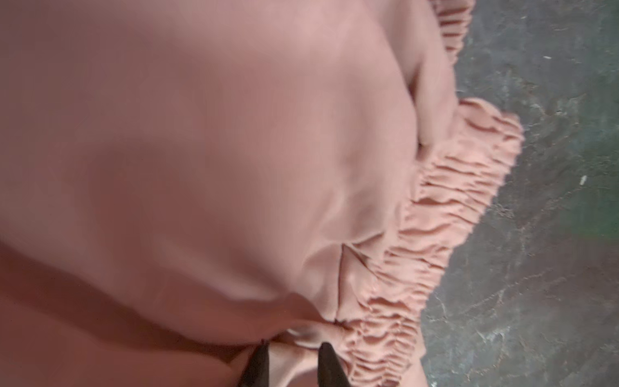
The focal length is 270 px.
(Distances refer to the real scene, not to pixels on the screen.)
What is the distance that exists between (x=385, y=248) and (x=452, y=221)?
24 millimetres

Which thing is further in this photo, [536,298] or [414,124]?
[536,298]

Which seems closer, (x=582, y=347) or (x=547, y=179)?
(x=547, y=179)

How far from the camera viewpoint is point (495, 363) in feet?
0.70

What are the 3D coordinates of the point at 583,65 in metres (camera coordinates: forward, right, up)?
(0.201, 0.185, 0.081)

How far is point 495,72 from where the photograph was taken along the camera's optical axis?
170 mm

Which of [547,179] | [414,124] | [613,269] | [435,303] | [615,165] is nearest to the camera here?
[414,124]

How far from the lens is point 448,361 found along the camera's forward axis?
7.60 inches

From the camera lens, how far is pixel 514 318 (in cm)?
21.5

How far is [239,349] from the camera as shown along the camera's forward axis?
9.6 centimetres

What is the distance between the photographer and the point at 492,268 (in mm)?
196

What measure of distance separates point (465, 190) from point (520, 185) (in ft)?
0.44

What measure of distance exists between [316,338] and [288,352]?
11mm

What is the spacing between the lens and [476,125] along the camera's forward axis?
89 millimetres

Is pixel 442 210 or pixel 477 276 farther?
pixel 477 276

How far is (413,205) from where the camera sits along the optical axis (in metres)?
0.10

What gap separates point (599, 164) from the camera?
22.8 cm

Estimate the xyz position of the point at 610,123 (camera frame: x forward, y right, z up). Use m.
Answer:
(0.224, 0.227, 0.049)

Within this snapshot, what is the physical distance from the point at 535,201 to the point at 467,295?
8.0cm

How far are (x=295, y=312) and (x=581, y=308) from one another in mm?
291

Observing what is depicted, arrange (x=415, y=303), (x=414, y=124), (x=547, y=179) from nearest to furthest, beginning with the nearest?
(x=414, y=124), (x=415, y=303), (x=547, y=179)

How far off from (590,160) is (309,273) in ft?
0.82

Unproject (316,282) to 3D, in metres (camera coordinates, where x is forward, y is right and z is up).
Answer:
(0.102, 0.002, -0.031)
